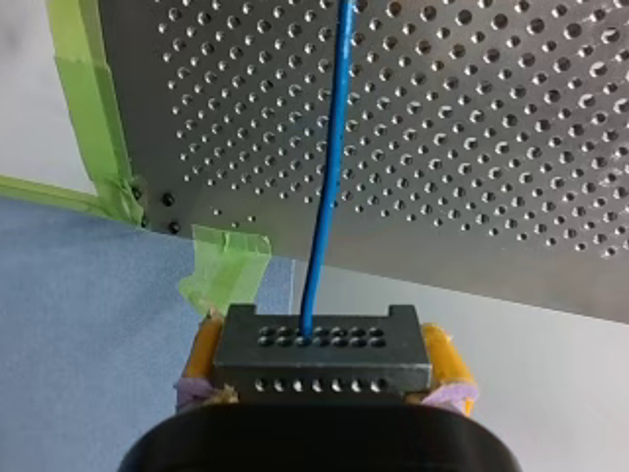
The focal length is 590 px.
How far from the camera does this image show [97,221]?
0.596 m

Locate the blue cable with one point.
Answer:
[329, 168]

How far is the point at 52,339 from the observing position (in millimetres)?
672

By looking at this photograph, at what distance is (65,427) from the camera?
2.369 feet

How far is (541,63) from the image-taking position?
0.349 meters

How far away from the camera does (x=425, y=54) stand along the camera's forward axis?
1.190ft

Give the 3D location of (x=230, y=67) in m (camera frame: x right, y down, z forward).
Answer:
(-0.056, -0.113, 0.402)

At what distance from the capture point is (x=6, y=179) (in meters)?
0.544

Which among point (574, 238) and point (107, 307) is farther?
point (107, 307)

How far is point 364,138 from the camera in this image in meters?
0.415

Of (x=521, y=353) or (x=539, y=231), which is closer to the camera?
(x=539, y=231)

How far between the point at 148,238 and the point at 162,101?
20.1 cm

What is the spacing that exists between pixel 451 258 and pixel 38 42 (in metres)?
0.343

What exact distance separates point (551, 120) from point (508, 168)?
0.042m

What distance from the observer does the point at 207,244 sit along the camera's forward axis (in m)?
0.520

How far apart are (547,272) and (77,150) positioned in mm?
385

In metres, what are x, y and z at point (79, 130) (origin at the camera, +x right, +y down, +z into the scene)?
(-0.186, -0.083, 0.472)

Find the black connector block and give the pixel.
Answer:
(321, 353)

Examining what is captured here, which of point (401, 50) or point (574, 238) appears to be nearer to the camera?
point (401, 50)
